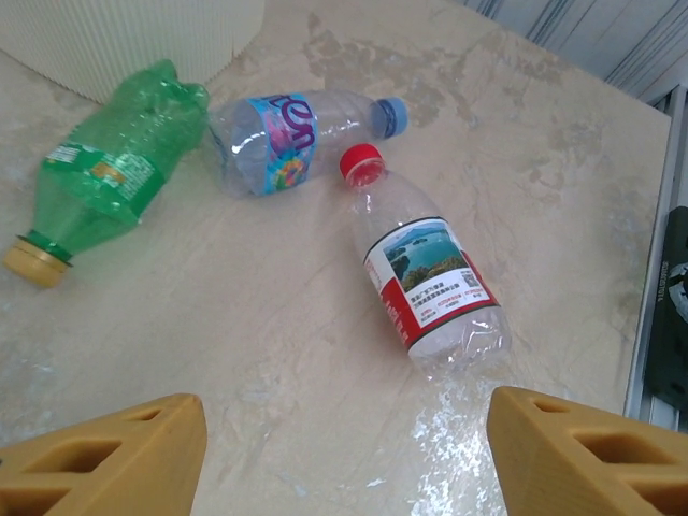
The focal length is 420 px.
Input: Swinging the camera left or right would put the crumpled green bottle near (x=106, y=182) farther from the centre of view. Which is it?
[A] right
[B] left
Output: [A] right
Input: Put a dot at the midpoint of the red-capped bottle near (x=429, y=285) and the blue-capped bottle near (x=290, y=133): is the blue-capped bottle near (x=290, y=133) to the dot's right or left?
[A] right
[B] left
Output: [B] left
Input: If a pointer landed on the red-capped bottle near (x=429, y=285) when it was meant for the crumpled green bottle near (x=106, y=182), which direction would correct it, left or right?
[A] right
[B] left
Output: [B] left
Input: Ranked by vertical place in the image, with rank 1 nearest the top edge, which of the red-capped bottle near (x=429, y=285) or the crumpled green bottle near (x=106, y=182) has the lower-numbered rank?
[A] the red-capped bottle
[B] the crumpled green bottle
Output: [B] the crumpled green bottle
